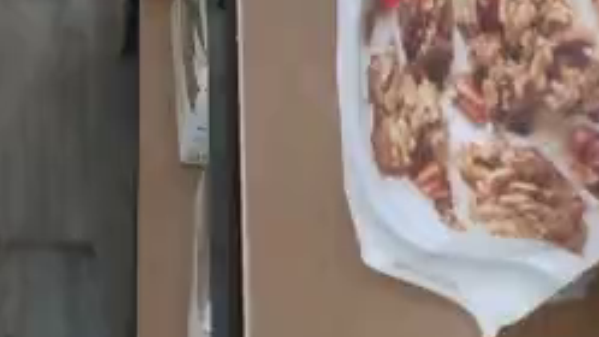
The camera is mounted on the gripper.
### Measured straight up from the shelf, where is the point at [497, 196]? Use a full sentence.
Relative to the shelf, the height of the point at [497, 196] is 52 millimetres.

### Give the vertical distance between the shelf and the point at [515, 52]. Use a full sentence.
The point at [515, 52] is 84 millimetres above the shelf.

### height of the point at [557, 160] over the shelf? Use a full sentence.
Measured up from the shelf, the point at [557, 160] is at 71 millimetres.

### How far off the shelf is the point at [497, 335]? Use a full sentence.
Measured up from the shelf, the point at [497, 335] is at 0 millimetres.

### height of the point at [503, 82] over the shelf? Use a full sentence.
Relative to the shelf, the height of the point at [503, 82] is 77 millimetres.

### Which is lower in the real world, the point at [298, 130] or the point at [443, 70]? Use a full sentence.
Of the point at [298, 130] and the point at [443, 70], the point at [298, 130] is lower.

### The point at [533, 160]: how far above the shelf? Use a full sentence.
Measured up from the shelf, the point at [533, 160] is at 66 millimetres.

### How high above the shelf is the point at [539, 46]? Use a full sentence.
Measured up from the shelf, the point at [539, 46] is at 89 millimetres.

